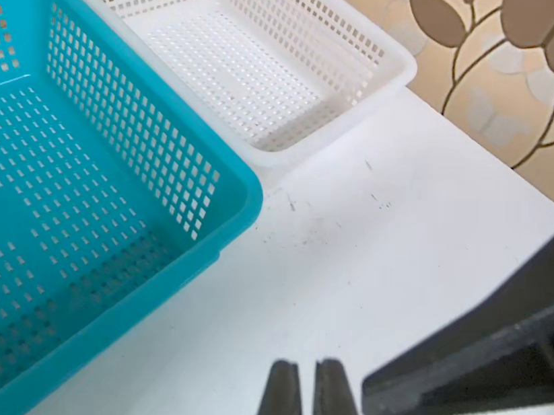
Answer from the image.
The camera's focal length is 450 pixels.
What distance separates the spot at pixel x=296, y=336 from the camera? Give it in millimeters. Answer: Estimated at 399 millimeters.
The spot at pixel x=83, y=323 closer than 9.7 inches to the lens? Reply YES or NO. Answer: NO.
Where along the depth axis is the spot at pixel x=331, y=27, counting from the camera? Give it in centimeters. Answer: Estimated at 53.6 centimeters.
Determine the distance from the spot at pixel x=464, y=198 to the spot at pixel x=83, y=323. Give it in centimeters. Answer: I get 41.0 centimeters.
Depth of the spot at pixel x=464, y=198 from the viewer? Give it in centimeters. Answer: I'd estimate 52.7 centimeters.
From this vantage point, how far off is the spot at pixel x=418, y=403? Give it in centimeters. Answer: Looks like 12.2 centimeters.
